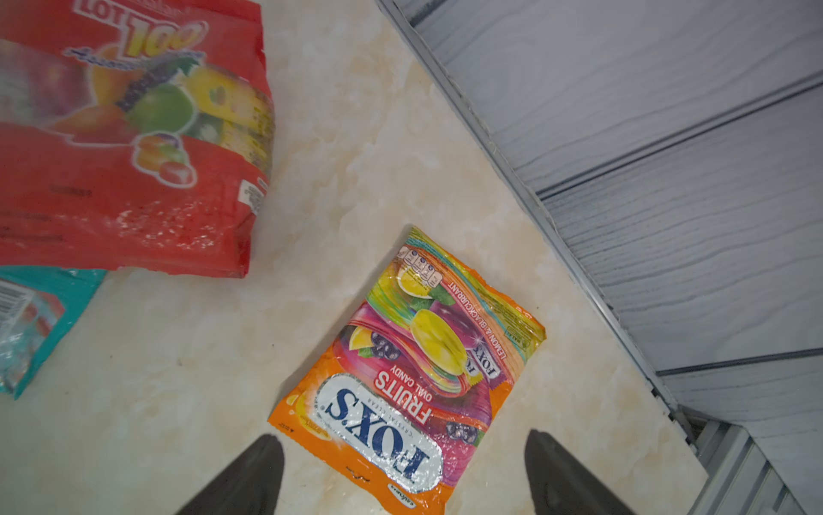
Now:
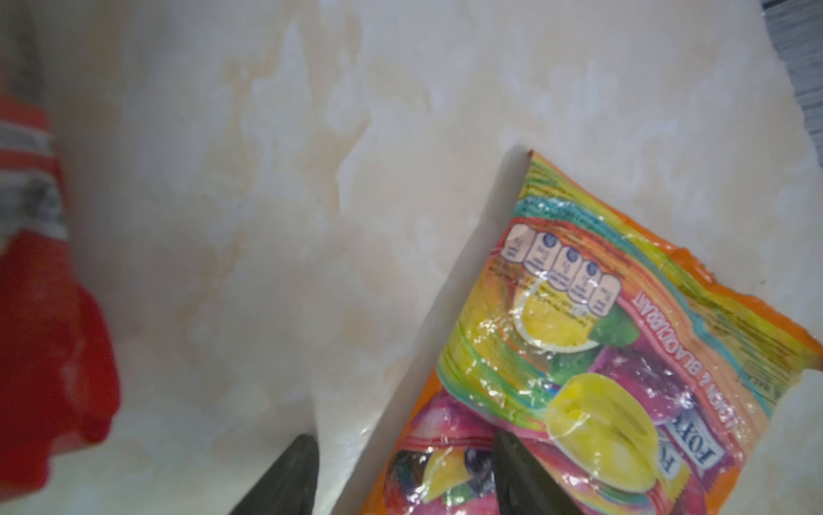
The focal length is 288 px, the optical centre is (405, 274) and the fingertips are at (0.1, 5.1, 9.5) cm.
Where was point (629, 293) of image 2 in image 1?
[446, 281]
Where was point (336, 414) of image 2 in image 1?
[319, 312]
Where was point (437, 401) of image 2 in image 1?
[363, 307]
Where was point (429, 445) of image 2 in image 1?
[357, 323]
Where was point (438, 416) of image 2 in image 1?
[362, 311]
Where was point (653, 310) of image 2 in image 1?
[460, 292]
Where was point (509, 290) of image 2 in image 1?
[397, 268]
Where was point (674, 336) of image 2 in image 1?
[473, 308]
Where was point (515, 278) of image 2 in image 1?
[400, 264]
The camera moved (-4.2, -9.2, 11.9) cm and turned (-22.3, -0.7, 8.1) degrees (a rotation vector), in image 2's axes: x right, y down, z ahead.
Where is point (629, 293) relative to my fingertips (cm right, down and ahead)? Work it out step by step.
Match in image 1: (446, 281)
Lens distortion: small
Corrected for the turn = (446, 281) rotated by (22.3, 0.7, -8.1) degrees = (445, 157)
Disparity in x = 445 - 629 = -184 px
Pixels from centre = 445 - 405 = 40 px
Depth = (focal length * move right - pixels from centre * move ahead) / disparity = (288 * (-4.2) - 40 * 11.9) / (-184) = (-1209.6 - 476) / (-184) = -1685.6 / (-184) = 9.2 cm
Right of the camera = (x - centre x) * depth / focal length = (629 - 405) * 9.2 / 288 = 7.2 cm
Down from the camera = (y - centre y) * depth / focal length = (293 - 274) * 9.2 / 288 = 0.6 cm
Offset = (right, down, depth) - fingertips = (7.2, 0.6, 9.2) - (0.1, 5.1, 9.5) = (7.1, -4.5, -0.3) cm
Between the fingers? no
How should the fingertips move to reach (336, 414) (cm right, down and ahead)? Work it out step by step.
Match in image 1: (319, 312)
Lens distortion: small
Corrected for the turn = (319, 312) rotated by (22.3, 0.7, -8.1) degrees = (320, 210)
Disparity in y = 210 - 414 = -204 px
Pixels from centre = 210 - 274 = -64 px
Depth = (focal length * move down - pixels from centre * move ahead) / disparity = (288 * (-9.2) - (-64) * 11.9) / (-204) = (-2649.6 - (-761.6)) / (-204) = -1888 / (-204) = 9.3 cm
Right of the camera: about -2.2 cm
Down from the camera: about 4.2 cm
Offset = (right, down, depth) - fingertips = (-2.2, 4.2, 9.3) - (0.1, 5.1, 9.5) = (-2.3, -0.9, -0.2) cm
Between the fingers? maybe
